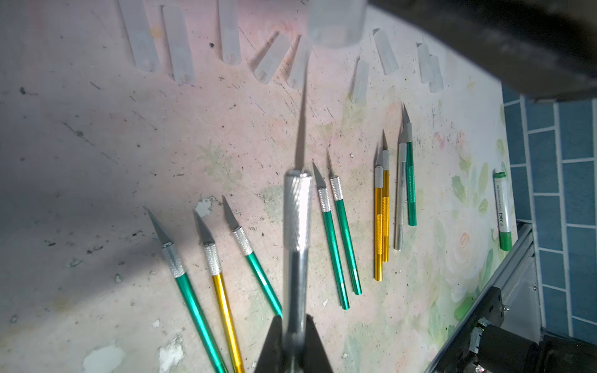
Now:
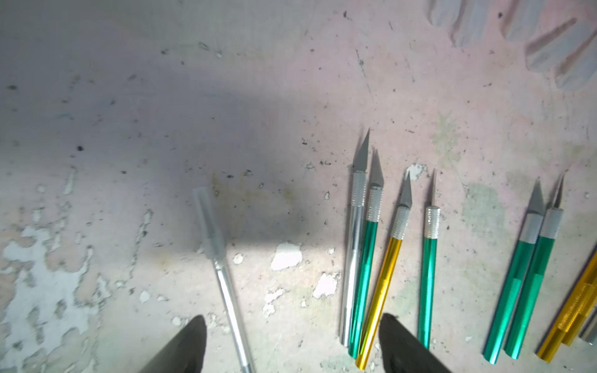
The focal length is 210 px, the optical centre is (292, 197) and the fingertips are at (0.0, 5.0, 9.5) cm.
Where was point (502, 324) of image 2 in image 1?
[340, 276]
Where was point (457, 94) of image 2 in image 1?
[208, 124]
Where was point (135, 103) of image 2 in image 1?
out of view
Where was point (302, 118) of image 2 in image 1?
[31, 220]
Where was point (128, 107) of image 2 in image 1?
out of view
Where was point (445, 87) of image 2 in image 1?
[193, 123]
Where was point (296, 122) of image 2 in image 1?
[25, 228]
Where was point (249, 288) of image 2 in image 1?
out of view
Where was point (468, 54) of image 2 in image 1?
[199, 86]
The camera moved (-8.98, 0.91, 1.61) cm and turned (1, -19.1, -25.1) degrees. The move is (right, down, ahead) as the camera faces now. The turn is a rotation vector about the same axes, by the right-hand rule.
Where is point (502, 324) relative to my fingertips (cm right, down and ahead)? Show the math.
In image 1: (340, 276)
Lens distortion: small
With the camera's turn undone = (340, 276) rotated by (-1, 19.1, 25.1) degrees = (374, 320)
Disparity in x = 374 - 502 = -128 px
Pixels from centre = 374 - 292 = 82 px
Depth = (focal length × move right - pixels from centre × move ahead) / disparity = (210 × (-8.98) - 82 × 1.61) / (-128) = (-1885.8 - 132.02) / (-128) = -2017.82 / (-128) = 15.8 cm
Right of the camera ≈ 16.0 cm
Down from the camera ≈ 8.9 cm
From the fingertips = (right, down, depth) - fingertips = (16.0, 8.9, 15.8) - (0.0, 5.0, 9.5) = (16.0, 3.9, 6.3) cm
Between the fingers? no
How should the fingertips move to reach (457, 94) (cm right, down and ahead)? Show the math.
In image 1: (208, 124)
Lens distortion: small
With the camera's turn undone = (208, 124) rotated by (-1, 19.1, 25.1) degrees = (315, 119)
Disparity in x = 315 - 457 = -142 px
Pixels from centre = 315 - 292 = 23 px
Depth = (focal length × move right - pixels from centre × move ahead) / disparity = (210 × (-8.98) - 23 × 1.61) / (-142) = (-1885.8 - 37.03) / (-142) = -1922.83 / (-142) = 13.5 cm
Right of the camera ≈ 10.7 cm
Down from the camera ≈ -6.4 cm
From the fingertips = (right, down, depth) - fingertips = (10.7, -6.4, 13.5) - (0.0, 5.0, 9.5) = (10.7, -11.4, 4.0) cm
Between the fingers? no
